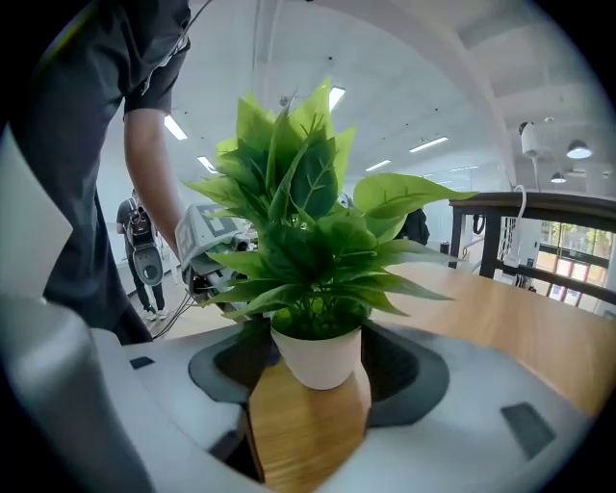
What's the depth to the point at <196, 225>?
15.1 cm.

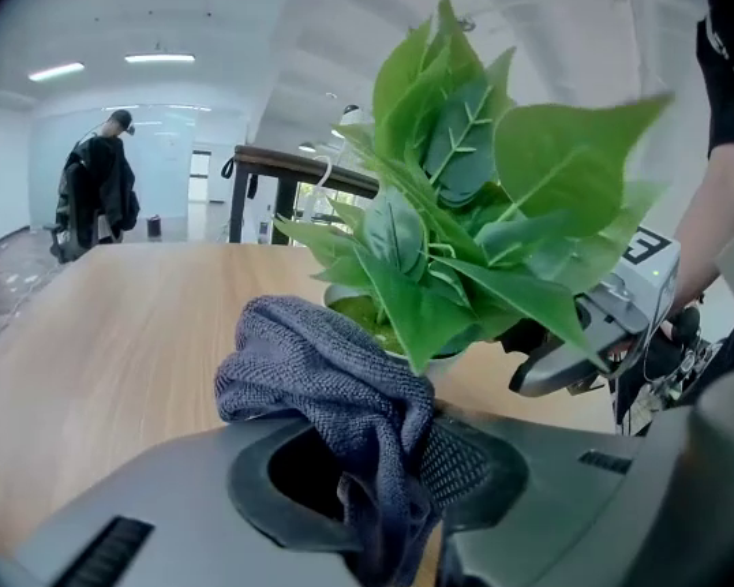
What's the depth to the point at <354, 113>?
58.7 cm.

